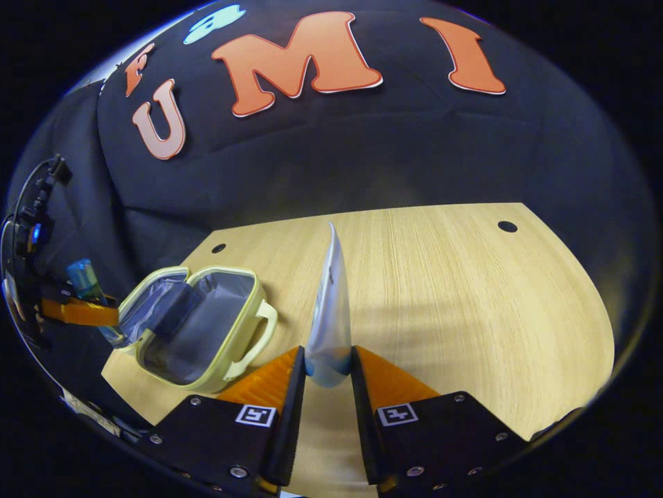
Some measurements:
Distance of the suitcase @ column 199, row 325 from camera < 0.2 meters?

no

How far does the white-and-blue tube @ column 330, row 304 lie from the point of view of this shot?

0.118 meters

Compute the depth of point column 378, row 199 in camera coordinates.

0.571 meters

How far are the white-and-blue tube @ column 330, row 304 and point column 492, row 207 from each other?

0.605 meters

